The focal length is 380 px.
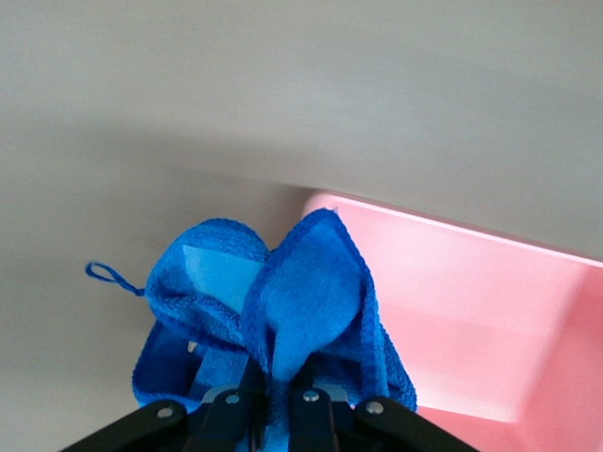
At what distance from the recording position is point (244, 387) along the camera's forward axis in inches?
4.96

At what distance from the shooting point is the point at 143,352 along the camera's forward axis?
176mm

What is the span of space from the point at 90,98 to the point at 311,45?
0.210 m

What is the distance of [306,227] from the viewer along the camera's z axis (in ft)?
0.482

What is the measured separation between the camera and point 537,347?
422mm

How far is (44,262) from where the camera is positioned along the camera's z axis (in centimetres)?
39.1

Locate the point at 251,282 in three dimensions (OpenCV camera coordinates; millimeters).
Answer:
(-19, 21, 143)

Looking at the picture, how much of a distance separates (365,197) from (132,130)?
23.3 centimetres

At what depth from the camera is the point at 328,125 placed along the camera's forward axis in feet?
1.185

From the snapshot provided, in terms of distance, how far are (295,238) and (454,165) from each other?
0.280m

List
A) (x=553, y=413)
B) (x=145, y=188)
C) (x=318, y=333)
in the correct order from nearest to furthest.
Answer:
(x=318, y=333)
(x=145, y=188)
(x=553, y=413)

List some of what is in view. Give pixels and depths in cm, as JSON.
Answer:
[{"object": "blue rag", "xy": [274, 306], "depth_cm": 13.6}]

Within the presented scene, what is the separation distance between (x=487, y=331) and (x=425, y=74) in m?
0.281

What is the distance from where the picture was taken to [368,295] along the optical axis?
0.498 ft

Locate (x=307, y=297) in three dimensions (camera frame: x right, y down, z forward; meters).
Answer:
(0.002, 0.027, 0.142)

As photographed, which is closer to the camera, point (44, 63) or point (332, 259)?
point (332, 259)

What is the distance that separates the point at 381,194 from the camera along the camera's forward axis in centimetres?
37.7

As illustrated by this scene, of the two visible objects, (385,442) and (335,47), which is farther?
(335,47)
